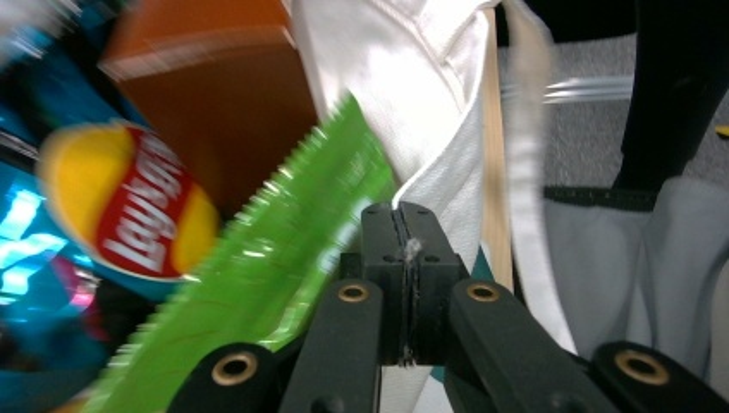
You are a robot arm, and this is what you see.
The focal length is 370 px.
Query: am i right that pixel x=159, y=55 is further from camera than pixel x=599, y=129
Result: no
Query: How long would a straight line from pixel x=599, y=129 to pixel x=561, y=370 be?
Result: approximately 98.0 cm
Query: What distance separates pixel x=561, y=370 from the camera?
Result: approximately 5.1 cm
